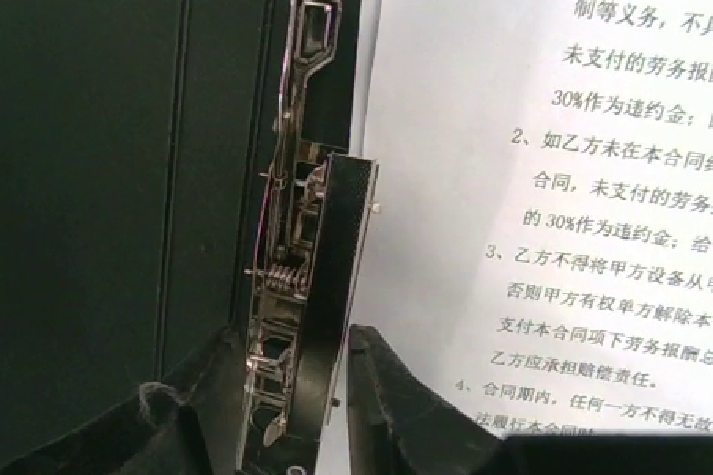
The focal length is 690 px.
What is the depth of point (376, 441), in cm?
8.4
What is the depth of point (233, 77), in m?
0.16
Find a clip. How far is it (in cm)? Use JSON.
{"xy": [318, 178], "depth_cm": 15.7}
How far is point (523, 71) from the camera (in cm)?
14.3
